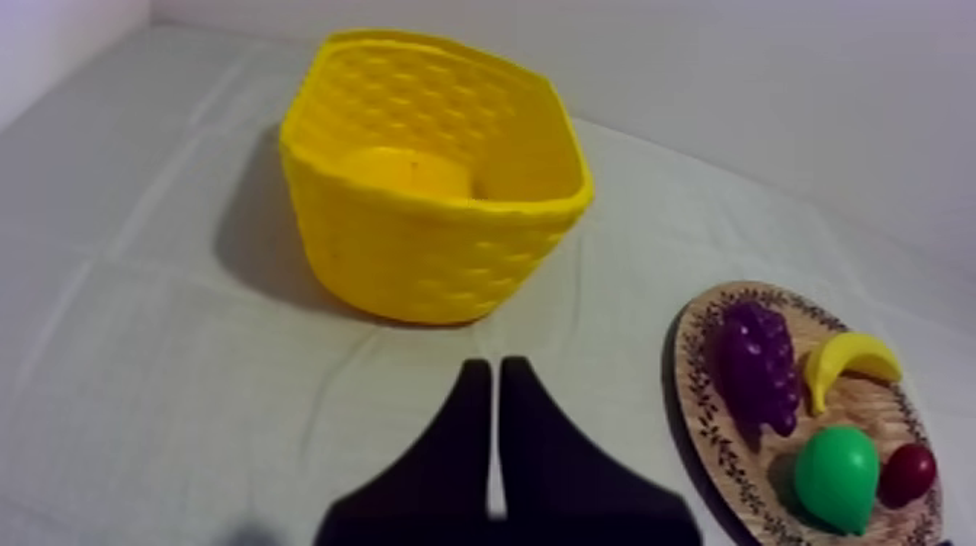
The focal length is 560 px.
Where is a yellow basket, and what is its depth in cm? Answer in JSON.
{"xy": [439, 174], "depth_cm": 50.2}
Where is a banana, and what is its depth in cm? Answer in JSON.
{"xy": [851, 352], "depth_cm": 44.6}
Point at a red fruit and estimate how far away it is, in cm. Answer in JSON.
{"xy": [909, 471], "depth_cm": 34.7}
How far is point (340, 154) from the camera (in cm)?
46.4
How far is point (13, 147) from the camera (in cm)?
37.3
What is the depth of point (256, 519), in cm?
23.6
